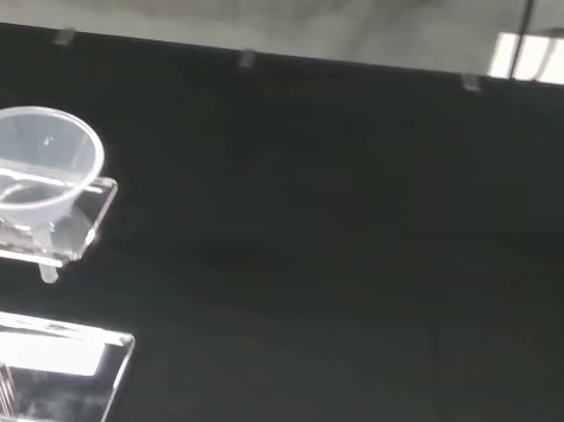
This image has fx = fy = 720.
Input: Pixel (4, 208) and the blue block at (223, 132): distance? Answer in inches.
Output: Not in this picture.
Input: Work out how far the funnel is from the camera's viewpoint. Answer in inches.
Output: About 18.1 in.
